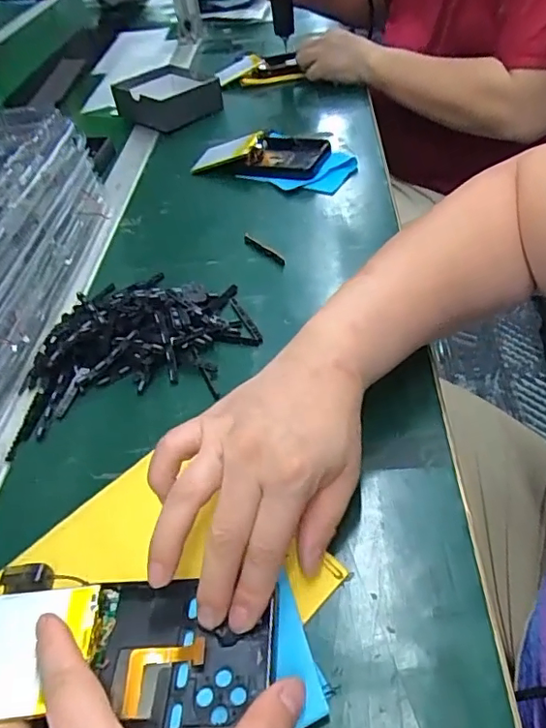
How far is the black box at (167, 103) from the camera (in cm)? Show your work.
Edge pixels: (120, 115), (218, 80)
True span ~ 15.4 cm
Span in pixels = sqrt((218 - 120)**2 + (115 - 80)**2) = 104 px
Focal length ~ 540 px
Distance from the camera = focal length * true span / span in pixels = 540 * 15.4 / 104 = 80.0 cm
